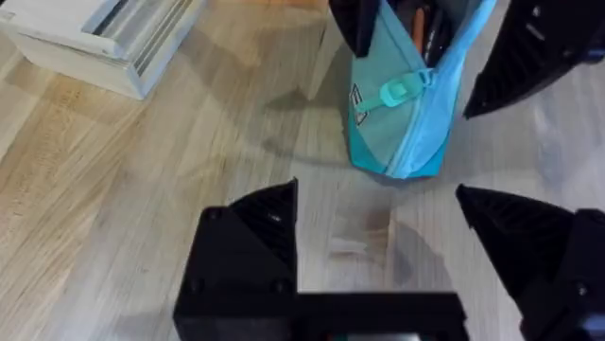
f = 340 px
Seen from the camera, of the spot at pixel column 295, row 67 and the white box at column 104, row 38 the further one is the spot at pixel column 295, row 67.
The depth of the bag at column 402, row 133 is 251 mm.
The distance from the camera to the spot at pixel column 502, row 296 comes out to 273 mm.
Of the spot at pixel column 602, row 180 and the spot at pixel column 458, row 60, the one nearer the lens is the spot at pixel column 458, row 60.
